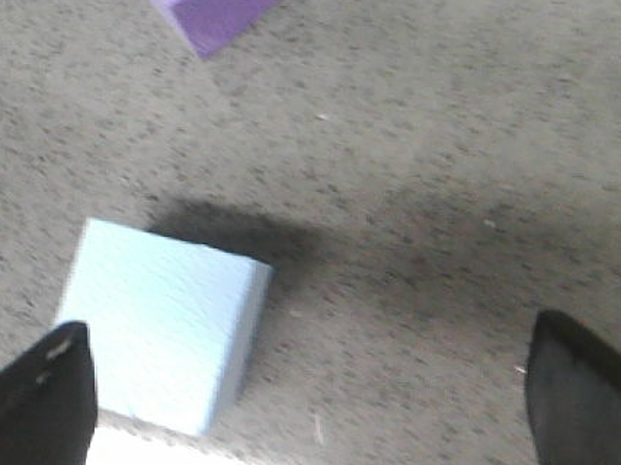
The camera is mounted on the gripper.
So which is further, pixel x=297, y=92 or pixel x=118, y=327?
pixel x=297, y=92
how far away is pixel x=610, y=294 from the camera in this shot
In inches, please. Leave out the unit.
11.6
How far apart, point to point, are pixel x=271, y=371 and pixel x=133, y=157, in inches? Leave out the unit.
4.3
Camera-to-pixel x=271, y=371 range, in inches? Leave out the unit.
11.7
